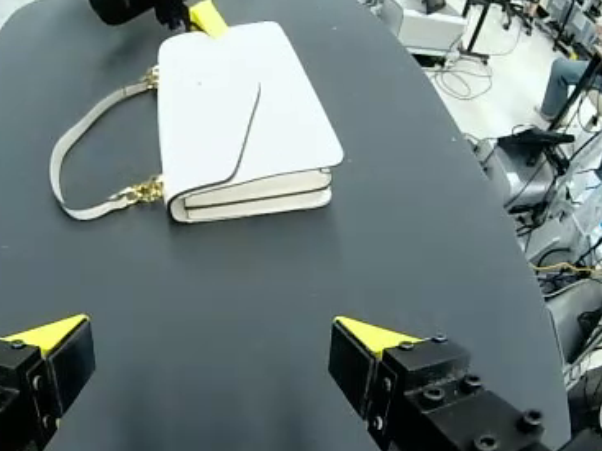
Guess how far the bag at (245, 115) is from the lens. I need it in inches. Leave out the unit.
10.2
Which sits closer to the camera, the handle at (61, 150) or the spot at pixel (71, 345), in this frame?
spot at pixel (71, 345)
the depth at the spot at pixel (474, 323), in inches? Leave out the unit.
10.4
What distance is the spot at pixel (409, 46) from the camera at, in inches? Leave out the unit.
66.2
Note to self: check how much farther the spot at pixel (5, 104) is from the camera than the spot at pixel (177, 369). I need it in inches. Leave out the unit.
3.7
Which is the more distant of the spot at pixel (348, 138) and the spot at pixel (251, 163)?
spot at pixel (348, 138)
What is the direct line distance between the spot at pixel (71, 345) and the handle at (61, 150), in inches? Leave out the unit.
11.3
